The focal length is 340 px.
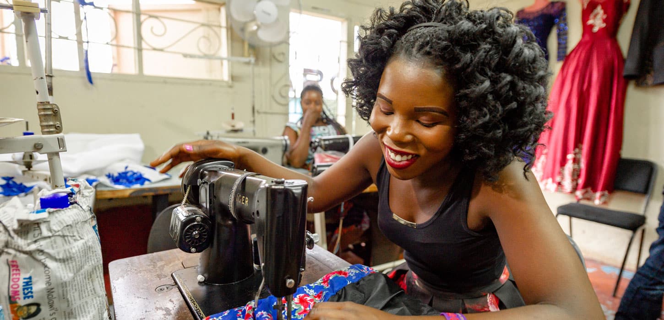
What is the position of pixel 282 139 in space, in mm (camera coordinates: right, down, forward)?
(-335, -139, 2283)

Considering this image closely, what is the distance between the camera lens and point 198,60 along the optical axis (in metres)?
3.12

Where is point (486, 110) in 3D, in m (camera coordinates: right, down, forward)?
(0.32, -0.10, 0.69)

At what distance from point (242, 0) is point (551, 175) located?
9.96ft

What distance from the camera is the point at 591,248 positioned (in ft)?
10.2

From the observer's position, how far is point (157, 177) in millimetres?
1984

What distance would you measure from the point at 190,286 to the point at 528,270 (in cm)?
77

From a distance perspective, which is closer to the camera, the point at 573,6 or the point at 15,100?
the point at 15,100

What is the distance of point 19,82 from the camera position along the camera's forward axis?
229cm

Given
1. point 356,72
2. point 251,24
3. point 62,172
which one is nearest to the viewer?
point 62,172

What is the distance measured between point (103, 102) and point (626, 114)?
4.21 metres

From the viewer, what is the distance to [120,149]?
7.02ft

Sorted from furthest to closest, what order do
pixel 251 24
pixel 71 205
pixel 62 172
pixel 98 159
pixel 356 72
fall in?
pixel 251 24 > pixel 98 159 > pixel 356 72 > pixel 62 172 > pixel 71 205

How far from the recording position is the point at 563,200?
3.27 metres

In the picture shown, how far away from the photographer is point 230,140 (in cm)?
204

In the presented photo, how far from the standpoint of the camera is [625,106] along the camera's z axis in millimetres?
2752

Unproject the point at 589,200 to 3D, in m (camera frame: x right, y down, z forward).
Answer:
(2.16, 0.34, 2.82)

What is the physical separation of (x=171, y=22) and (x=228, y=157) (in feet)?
8.09

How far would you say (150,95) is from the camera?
9.19ft

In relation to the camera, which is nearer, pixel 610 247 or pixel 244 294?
pixel 244 294

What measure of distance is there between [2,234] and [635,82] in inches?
145

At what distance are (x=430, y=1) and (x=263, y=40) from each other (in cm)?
246

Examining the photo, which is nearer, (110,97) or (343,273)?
(343,273)
